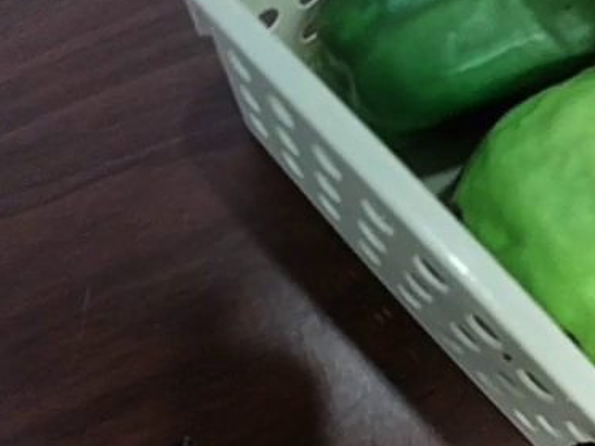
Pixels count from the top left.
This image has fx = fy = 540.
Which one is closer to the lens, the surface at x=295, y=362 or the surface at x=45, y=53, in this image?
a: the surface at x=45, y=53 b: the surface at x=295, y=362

b

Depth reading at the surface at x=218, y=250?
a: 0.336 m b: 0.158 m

b

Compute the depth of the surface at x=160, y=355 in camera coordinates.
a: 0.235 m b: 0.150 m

b

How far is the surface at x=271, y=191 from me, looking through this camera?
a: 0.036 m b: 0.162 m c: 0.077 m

b

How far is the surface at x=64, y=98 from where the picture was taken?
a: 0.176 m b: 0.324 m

a

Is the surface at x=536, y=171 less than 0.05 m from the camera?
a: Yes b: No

b

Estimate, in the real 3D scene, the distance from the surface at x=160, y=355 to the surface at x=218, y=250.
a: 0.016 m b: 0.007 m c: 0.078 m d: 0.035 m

d

